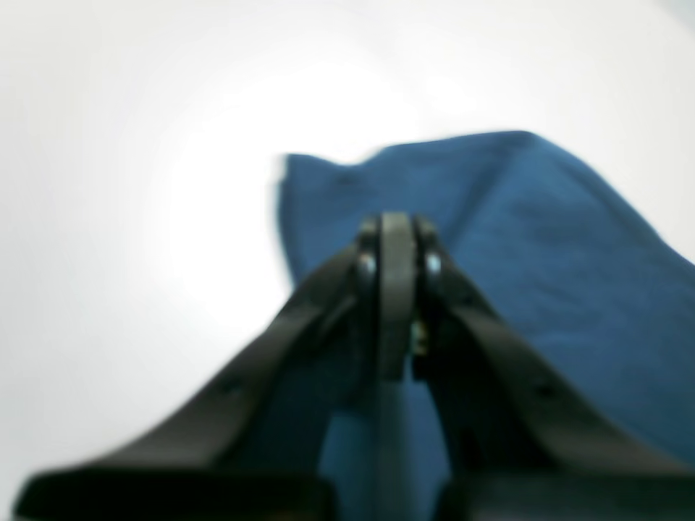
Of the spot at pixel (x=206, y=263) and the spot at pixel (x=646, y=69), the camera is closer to the spot at pixel (x=206, y=263).
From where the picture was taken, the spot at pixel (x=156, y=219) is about 14.1 centimetres away.
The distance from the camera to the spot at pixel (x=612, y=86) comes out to 22.1 centimetres.
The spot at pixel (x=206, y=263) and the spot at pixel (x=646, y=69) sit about 28.6 centimetres from each other.
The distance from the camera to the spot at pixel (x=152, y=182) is 14.4 centimetres.
